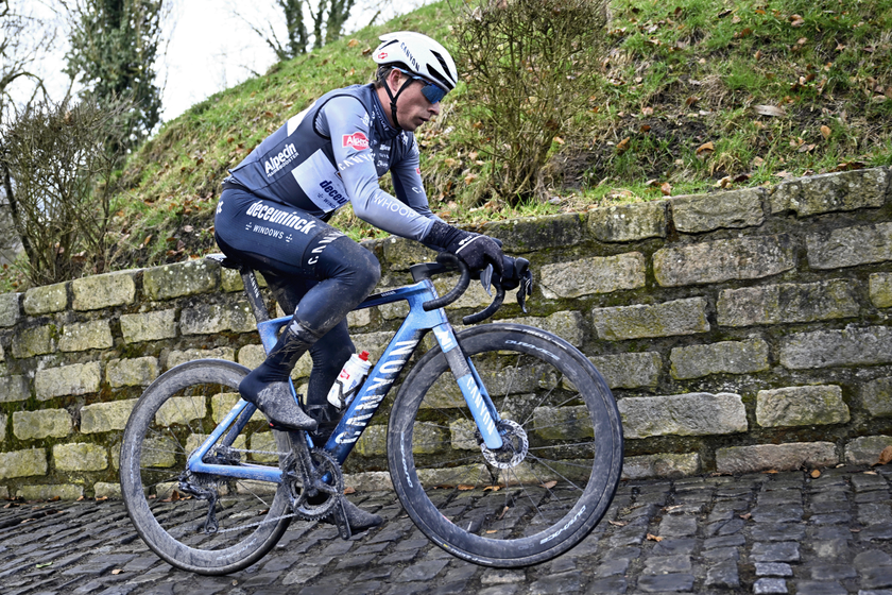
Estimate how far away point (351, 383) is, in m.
2.945
